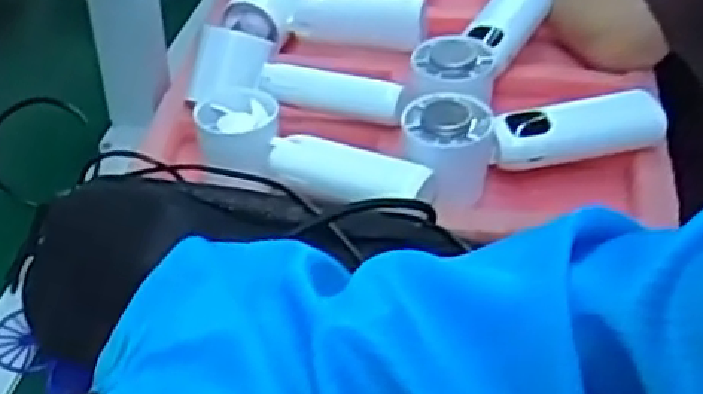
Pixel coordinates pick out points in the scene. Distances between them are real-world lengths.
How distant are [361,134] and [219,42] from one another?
0.121 m

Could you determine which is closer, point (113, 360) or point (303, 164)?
point (113, 360)

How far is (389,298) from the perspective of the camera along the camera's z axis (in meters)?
0.322

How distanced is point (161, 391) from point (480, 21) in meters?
0.472

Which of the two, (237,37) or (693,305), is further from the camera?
(237,37)

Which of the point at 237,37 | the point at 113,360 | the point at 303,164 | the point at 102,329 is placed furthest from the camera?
the point at 237,37

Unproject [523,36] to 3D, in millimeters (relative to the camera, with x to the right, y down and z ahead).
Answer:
(122, -116, 700)

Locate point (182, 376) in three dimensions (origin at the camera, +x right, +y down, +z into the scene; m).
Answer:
(-0.058, 0.062, 0.302)

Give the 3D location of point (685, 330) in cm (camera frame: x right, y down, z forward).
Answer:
(10.4, 4.3, 30.5)

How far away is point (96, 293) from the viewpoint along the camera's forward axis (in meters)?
0.438

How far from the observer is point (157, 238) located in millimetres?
461

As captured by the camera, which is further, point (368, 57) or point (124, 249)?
point (368, 57)

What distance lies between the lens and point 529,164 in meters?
0.588

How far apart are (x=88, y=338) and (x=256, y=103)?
0.224 meters

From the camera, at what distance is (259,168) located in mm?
571

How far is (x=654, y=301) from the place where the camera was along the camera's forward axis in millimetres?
307

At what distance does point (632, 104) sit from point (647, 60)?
122 millimetres

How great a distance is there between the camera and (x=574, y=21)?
71.2 centimetres

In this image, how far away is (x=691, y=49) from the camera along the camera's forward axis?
0.664 meters

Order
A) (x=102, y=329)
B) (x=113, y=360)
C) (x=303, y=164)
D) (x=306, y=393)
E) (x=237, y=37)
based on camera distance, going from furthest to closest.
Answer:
(x=237, y=37)
(x=303, y=164)
(x=102, y=329)
(x=113, y=360)
(x=306, y=393)

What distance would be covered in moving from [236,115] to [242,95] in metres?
0.014

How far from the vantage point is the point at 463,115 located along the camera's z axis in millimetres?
573

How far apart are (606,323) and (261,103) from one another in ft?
1.110
